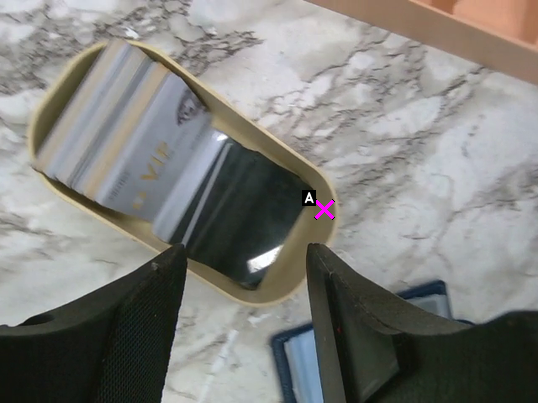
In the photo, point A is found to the right of the gripper.
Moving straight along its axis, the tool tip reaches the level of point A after 8 centimetres.
